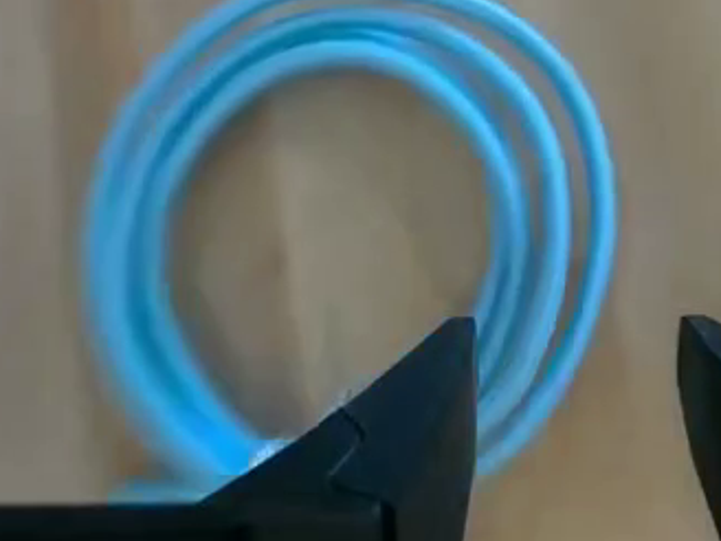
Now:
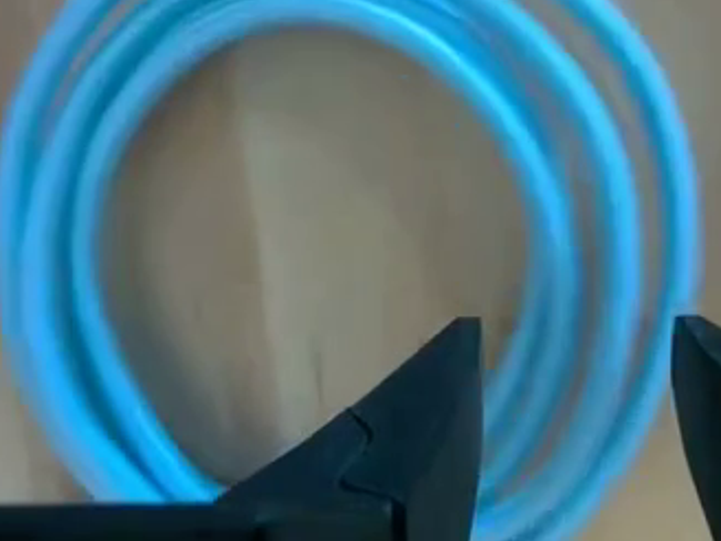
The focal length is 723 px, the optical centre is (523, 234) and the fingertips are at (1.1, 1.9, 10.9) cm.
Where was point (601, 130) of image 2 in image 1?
[545, 132]
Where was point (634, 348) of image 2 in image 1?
[568, 292]
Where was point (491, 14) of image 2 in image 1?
[466, 53]
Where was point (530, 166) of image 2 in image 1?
[490, 159]
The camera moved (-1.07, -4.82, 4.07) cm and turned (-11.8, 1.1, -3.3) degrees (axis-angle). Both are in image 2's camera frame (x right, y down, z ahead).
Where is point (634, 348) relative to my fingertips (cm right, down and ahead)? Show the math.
Same point in image 1: (568, 292)
Lens distortion: small
With the camera's turn undone = (568, 292) rotated by (11.8, -1.1, 3.3) degrees = (555, 145)
Parallax in y = 145 - 348 = -203 px
Pixels from centre = 145 - 234 = -89 px
Depth = (focal length * move down - pixels from centre * move ahead) / parallax = (723 * (-4.82) - (-89) * 4.07) / (-203) = (-3484.86 - (-362.23)) / (-203) = -3122.63 / (-203) = 15.4 cm
Right of the camera = (x - centre x) * depth / focal length = (634 - 523) * 15.4 / 723 = 2.4 cm
Down from the camera = (y - centre y) * depth / focal length = (348 - 234) * 15.4 / 723 = 2.4 cm
From the fingertips = (right, down, depth) - fingertips = (2.4, 2.4, 15.4) - (1.1, 1.9, 10.9) = (1.3, 0.5, 4.5) cm
Would closing now pinch that exact spot? no
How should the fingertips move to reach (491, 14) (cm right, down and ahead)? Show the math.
Same point in image 1: (466, 53)
Lens distortion: small
With the camera's turn undone = (466, 53) rotated by (11.8, -1.1, 3.3) degrees = (463, -121)
Parallax in y = -121 - 14 = -135 px
Pixels from centre = -121 - 234 = -355 px
Depth = (focal length * move down - pixels from centre * move ahead) / parallax = (723 * (-4.82) - (-355) * 4.07) / (-135) = (-3484.86 - (-1444.85)) / (-135) = -2040.01 / (-135) = 15.1 cm
Right of the camera = (x - centre x) * depth / focal length = (491 - 523) * 15.1 / 723 = -0.7 cm
Down from the camera = (y - centre y) * depth / focal length = (14 - 234) * 15.1 / 723 = -4.6 cm
From the fingertips = (right, down, depth) - fingertips = (-0.7, -4.6, 15.1) - (1.1, 1.9, 10.9) = (-1.8, -6.5, 4.2) cm
Would closing now pinch that exact spot? no
